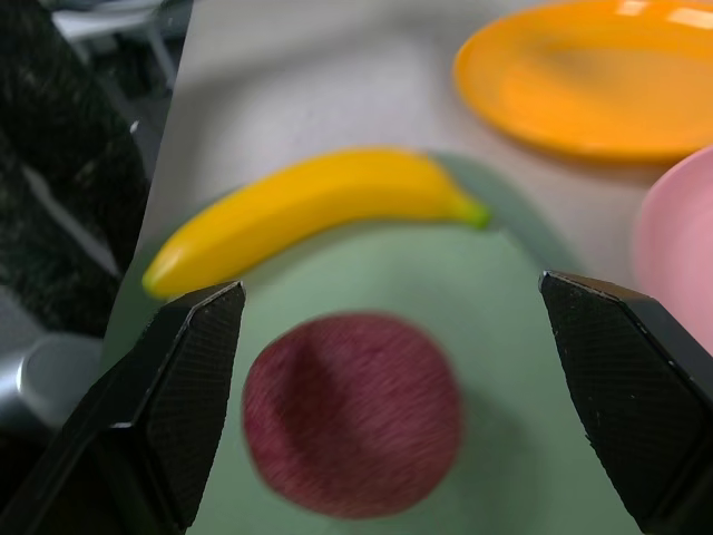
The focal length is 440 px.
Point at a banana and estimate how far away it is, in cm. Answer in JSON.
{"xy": [338, 188], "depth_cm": 20.4}
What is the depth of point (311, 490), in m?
0.106
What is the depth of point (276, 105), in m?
0.338
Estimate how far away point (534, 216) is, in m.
0.216
